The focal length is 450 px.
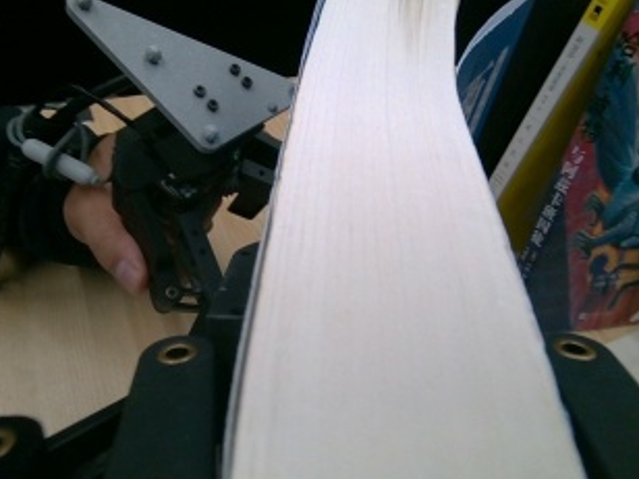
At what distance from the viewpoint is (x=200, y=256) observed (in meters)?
0.207

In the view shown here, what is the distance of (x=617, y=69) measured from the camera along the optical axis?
238 mm

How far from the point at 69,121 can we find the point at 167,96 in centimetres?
10.3

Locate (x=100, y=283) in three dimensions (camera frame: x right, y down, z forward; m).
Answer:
(-0.159, 0.032, 0.324)

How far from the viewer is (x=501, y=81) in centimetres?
29.4

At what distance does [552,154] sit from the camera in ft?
1.010

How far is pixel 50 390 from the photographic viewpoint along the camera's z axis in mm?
268

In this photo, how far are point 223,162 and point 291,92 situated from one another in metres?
0.045

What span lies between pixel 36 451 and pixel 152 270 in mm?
157

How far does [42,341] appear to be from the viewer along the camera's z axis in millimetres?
288

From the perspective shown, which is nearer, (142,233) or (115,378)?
(142,233)

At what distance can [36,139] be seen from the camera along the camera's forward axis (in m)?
0.229

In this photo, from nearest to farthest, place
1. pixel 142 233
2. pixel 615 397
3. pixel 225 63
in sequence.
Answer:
1. pixel 615 397
2. pixel 225 63
3. pixel 142 233

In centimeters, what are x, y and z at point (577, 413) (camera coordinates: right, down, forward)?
(3.5, 2.4, 6.1)

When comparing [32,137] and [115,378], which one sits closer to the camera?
[32,137]

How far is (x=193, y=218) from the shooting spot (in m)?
0.214

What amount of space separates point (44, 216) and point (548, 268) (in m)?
0.324

